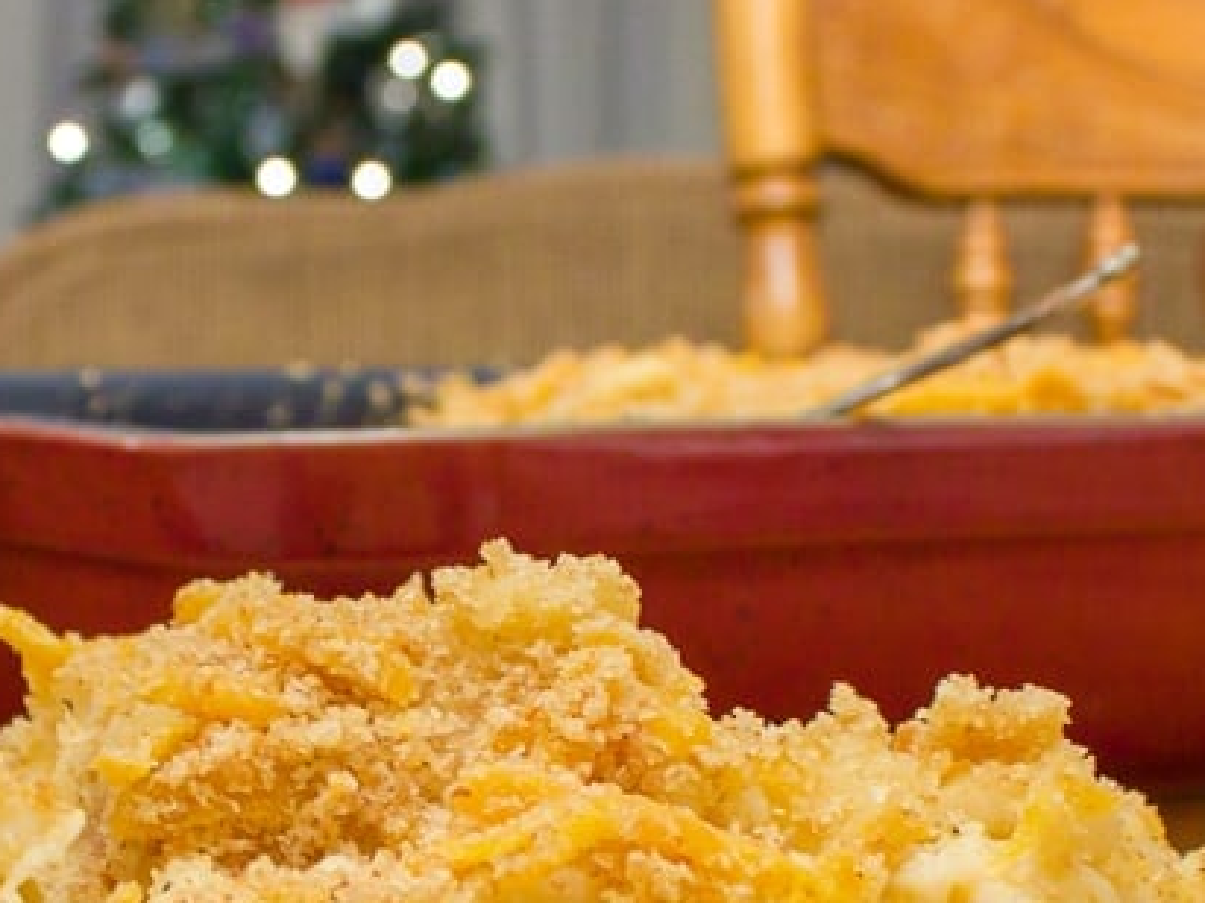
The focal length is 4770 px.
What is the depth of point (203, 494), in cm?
75.7
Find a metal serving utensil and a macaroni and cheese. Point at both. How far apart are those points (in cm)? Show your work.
Metal serving utensil: pixel (977, 338), depth ≈ 88.6 cm
Macaroni and cheese: pixel (842, 367), depth ≈ 96.4 cm
Offset across the image ≈ 2.0 cm
Depth offset = 96.4 − 88.6 = 7.8 cm
Straight-line distance = √(offset across the image² + depth offset²) = √(2.0² + 7.8²) = 8.1 cm
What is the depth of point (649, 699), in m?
0.583
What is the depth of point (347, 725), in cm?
57.5
